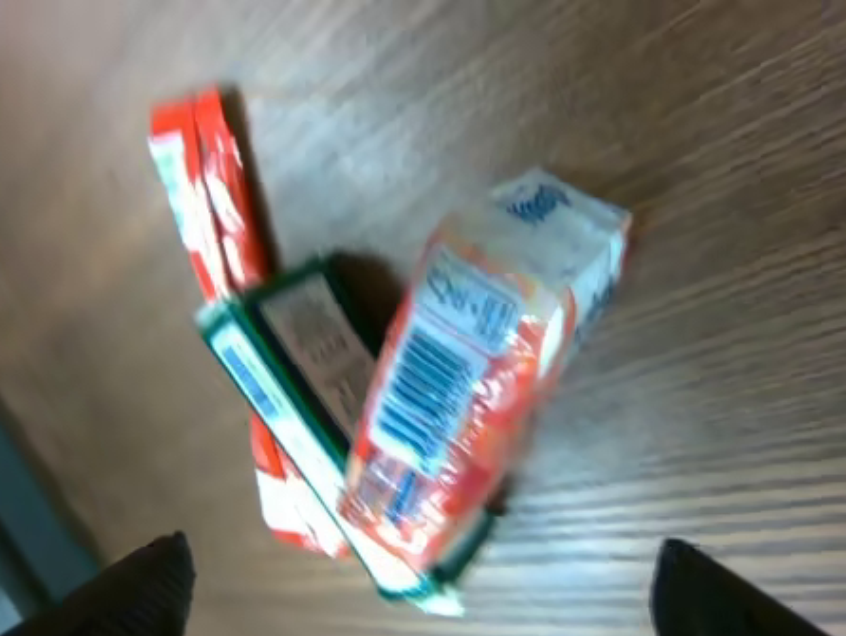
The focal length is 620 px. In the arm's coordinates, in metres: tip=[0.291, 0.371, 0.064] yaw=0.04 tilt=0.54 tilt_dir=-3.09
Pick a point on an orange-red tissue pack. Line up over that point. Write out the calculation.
Orange-red tissue pack: pixel (465, 371)
Where the gripper would land: (495, 472)
Error right in the picture: about -0.004 m
Error up in the picture: about 0.023 m
Picture right, in the arm's axes = (cos(yaw), sin(yaw)) = (cos(0.04), sin(0.04)) = (0.999, 0.040)
Picture up, in the arm's axes = (-sin(yaw), cos(yaw)) = (-0.040, 0.999)
Move = error right * picture right + error up * picture up = -0.004 * (0.999, 0.040) + 0.023 * (-0.040, 0.999) = (-0.005, 0.023) m
Goal = tip + move = (0.291, 0.371) + (-0.005, 0.023) = (0.286, 0.394) m
Distance to move = sqrt((-0.005)^2 + 0.023^2) = 0.024 m
Lined up to begin with (within 0.02 m)? 0.024 >= 0.02, so no
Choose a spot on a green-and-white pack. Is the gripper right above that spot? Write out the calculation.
Green-and-white pack: pixel (294, 380)
Where the gripper would land: (495, 472)
Error right in the picture: about -0.062 m
Error up in the picture: about -0.004 m
Picture right, in the arm's axes = (cos(yaw), sin(yaw)) = (cos(0.04), sin(0.04)) = (0.999, 0.040)
Picture up, in the arm's axes = (-sin(yaw), cos(yaw)) = (-0.040, 0.999)
Move = error right * picture right + error up * picture up = -0.062 * (0.999, 0.040) + (-0.004) * (-0.040, 0.999) = (-0.062, -0.006) m
Goal = tip + move = (0.291, 0.371) + (-0.062, -0.006) = (0.229, 0.365) m
Distance to move = sqrt((-0.062)^2 + (-0.006)^2) = 0.062 m
Lined up (within 0.02 m)? 0.062 >= 0.02, so no
